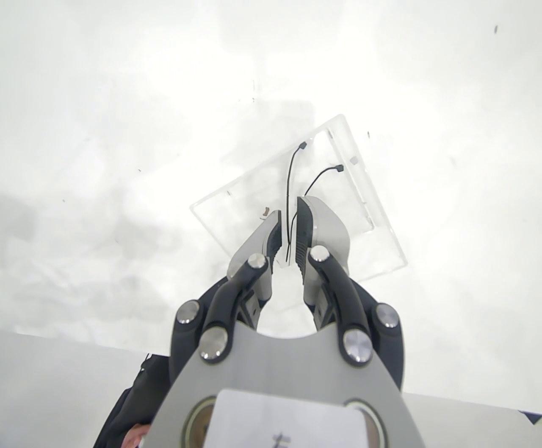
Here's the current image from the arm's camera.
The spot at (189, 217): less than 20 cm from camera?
yes
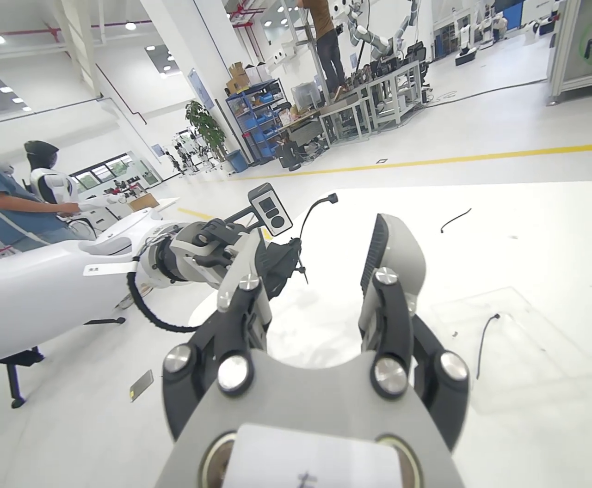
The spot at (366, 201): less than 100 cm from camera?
yes
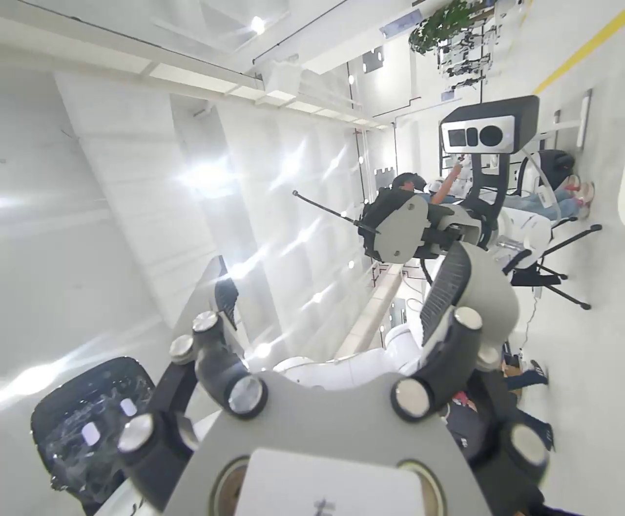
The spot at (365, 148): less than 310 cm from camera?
no
